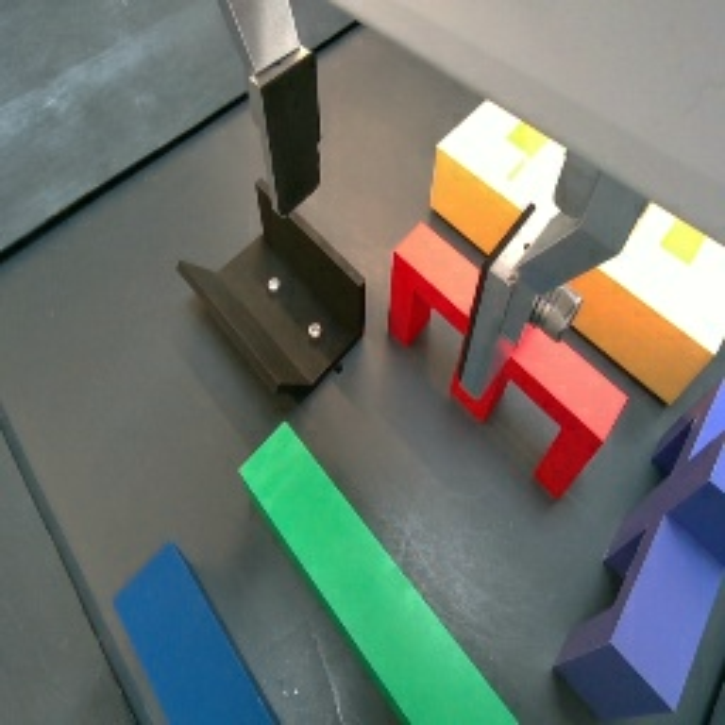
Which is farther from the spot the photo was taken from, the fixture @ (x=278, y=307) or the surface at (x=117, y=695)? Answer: fixture @ (x=278, y=307)
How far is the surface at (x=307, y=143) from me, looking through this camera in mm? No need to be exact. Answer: 167
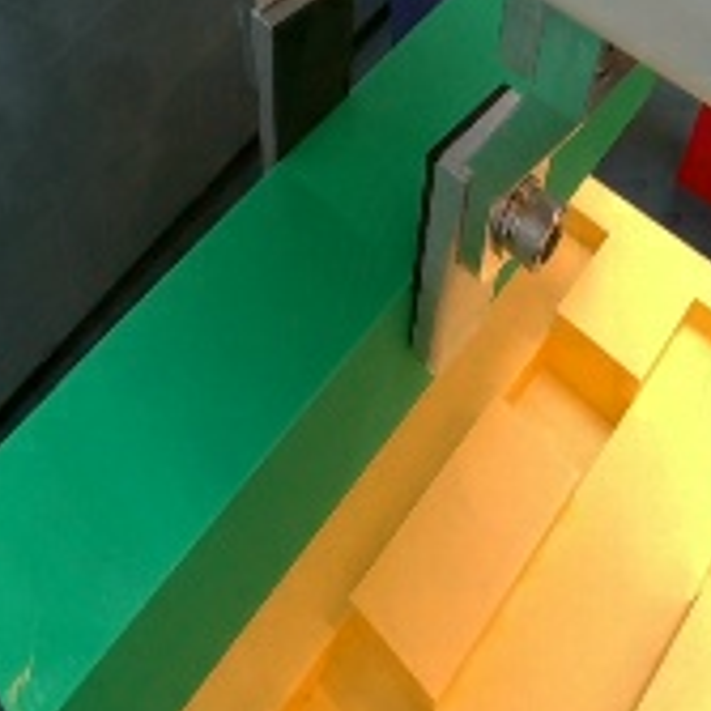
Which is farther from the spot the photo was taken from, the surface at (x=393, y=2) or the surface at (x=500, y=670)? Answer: surface at (x=393, y=2)
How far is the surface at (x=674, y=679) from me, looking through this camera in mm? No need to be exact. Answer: 180
